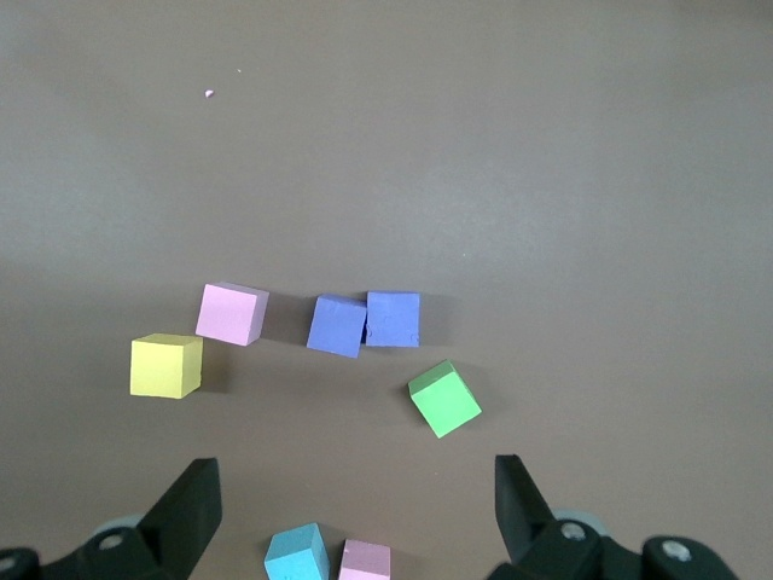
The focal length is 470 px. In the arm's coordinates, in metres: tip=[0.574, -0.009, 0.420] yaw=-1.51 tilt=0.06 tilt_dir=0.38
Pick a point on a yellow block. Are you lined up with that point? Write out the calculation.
Yellow block: pixel (164, 359)
Going straight down, the gripper lands at: (382, 324)
Error right in the image ≈ -0.249 m
Error up in the image ≈ -0.037 m
Image right, in the arm's axes = (cos(yaw), sin(yaw)) = (cos(-1.51), sin(-1.51)) = (0.061, -0.998)
Image up, in the arm's axes = (-sin(yaw), cos(yaw)) = (0.998, 0.061)
Move = error right · image right + error up · image up = -0.249 · (0.061, -0.998) + (-0.037) · (0.998, 0.061) = (-0.052, 0.246) m
Target = tip + move = (0.574, -0.009) + (-0.052, 0.246) = (0.522, 0.237) m
Length of the move = √((-0.052)² + 0.246²) = 0.251 m
Lined up (within 0.02 m)? 0.251 ≥ 0.02, so no
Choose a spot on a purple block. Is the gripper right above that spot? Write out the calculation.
Purple block: pixel (339, 314)
Going straight down, the gripper lands at: (382, 324)
Error right in the image ≈ -0.048 m
Error up in the image ≈ 0.013 m
Image right, in the arm's axes = (cos(yaw), sin(yaw)) = (cos(-1.51), sin(-1.51)) = (0.061, -0.998)
Image up, in the arm's axes = (-sin(yaw), cos(yaw)) = (0.998, 0.061)
Move = error right · image right + error up · image up = -0.048 · (0.061, -0.998) + 0.013 · (0.998, 0.061) = (0.010, 0.049) m
Target = tip + move = (0.574, -0.009) + (0.010, 0.049) = (0.584, 0.040) m
Length of the move = √(0.010² + 0.049²) = 0.050 m
Lined up (within 0.02 m)? 0.050 ≥ 0.02, so no
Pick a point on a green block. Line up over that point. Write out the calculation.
Green block: pixel (441, 395)
Going straight down, the gripper lands at: (382, 324)
Error right in the image ≈ 0.066 m
Error up in the image ≈ -0.082 m
Image right, in the arm's axes = (cos(yaw), sin(yaw)) = (cos(-1.51), sin(-1.51)) = (0.061, -0.998)
Image up, in the arm's axes = (-sin(yaw), cos(yaw)) = (0.998, 0.061)
Move = error right · image right + error up · image up = 0.066 · (0.061, -0.998) + (-0.082) · (0.998, 0.061) = (-0.078, -0.071) m
Target = tip + move = (0.574, -0.009) + (-0.078, -0.071) = (0.496, -0.080) m
Length of the move = √((-0.078)² + (-0.071)²) = 0.105 m
Lined up before the move (within 0.02 m)? 0.105 ≥ 0.02, so no
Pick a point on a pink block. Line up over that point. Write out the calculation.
Pink block: pixel (232, 313)
Going straight down, the gripper lands at: (382, 324)
Error right in the image ≈ -0.168 m
Error up in the image ≈ 0.015 m
Image right, in the arm's axes = (cos(yaw), sin(yaw)) = (cos(-1.51), sin(-1.51)) = (0.061, -0.998)
Image up, in the arm's axes = (-sin(yaw), cos(yaw)) = (0.998, 0.061)
Move = error right · image right + error up · image up = -0.168 · (0.061, -0.998) + 0.015 · (0.998, 0.061) = (0.005, 0.169) m
Target = tip + move = (0.574, -0.009) + (0.005, 0.169) = (0.579, 0.160) m
Length of the move = √(0.005² + 0.169²) = 0.169 m
Lined up before the move (within 0.02 m)? 0.169 ≥ 0.02, so no
